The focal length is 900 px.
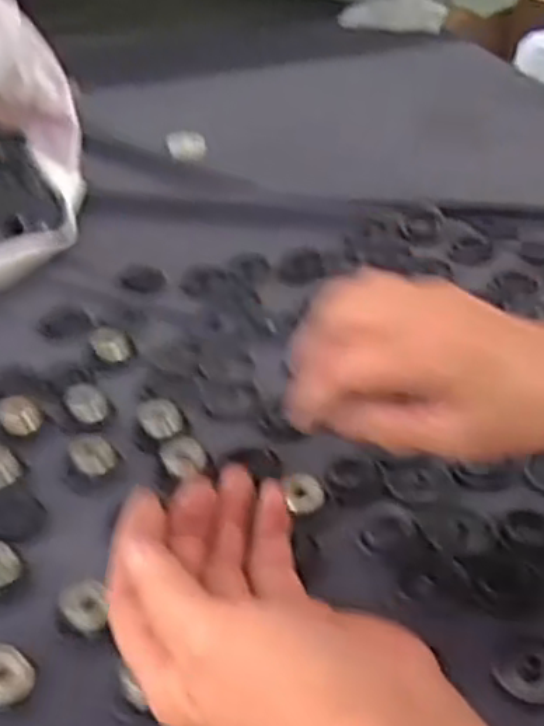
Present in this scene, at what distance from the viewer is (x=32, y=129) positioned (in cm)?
74.1

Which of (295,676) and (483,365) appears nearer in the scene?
(295,676)

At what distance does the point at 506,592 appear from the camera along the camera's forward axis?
1.304 feet

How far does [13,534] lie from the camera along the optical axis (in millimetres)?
447

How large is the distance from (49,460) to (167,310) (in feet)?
0.506

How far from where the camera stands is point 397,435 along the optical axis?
0.368 m

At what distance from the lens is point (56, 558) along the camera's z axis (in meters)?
0.436

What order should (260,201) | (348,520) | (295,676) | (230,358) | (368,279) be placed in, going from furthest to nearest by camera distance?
1. (260,201)
2. (230,358)
3. (348,520)
4. (368,279)
5. (295,676)

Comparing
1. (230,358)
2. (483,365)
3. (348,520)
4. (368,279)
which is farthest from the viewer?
(230,358)

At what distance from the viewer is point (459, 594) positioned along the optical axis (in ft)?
1.313

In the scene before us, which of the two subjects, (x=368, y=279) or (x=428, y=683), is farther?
(x=368, y=279)

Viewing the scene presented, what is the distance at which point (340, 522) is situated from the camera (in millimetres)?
444

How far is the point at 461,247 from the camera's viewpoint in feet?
2.196

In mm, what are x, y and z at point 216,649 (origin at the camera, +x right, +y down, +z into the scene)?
(-17, 87, 269)

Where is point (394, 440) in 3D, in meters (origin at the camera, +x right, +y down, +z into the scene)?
(0.051, 0.032, 0.370)

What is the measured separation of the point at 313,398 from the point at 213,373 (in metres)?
0.182

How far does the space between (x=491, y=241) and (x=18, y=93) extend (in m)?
0.369

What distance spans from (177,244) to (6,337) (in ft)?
0.540

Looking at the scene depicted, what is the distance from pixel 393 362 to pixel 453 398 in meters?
0.028

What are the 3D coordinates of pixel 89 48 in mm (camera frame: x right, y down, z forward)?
(-229, -394, 1162)

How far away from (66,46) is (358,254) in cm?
66.4

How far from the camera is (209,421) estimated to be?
20.34 inches

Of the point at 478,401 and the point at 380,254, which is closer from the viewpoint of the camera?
the point at 478,401
